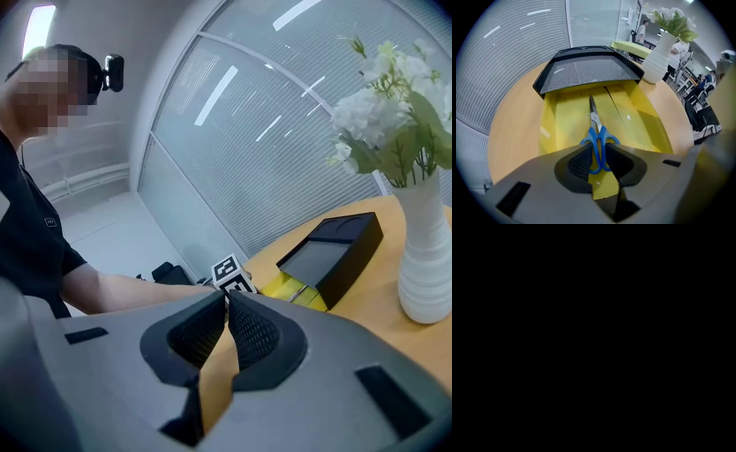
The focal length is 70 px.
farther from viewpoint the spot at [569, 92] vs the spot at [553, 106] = spot at [569, 92]
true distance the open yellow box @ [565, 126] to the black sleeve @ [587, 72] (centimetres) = 12.0
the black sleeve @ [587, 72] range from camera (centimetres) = 12.3
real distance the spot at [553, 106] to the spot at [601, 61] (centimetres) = 16.3
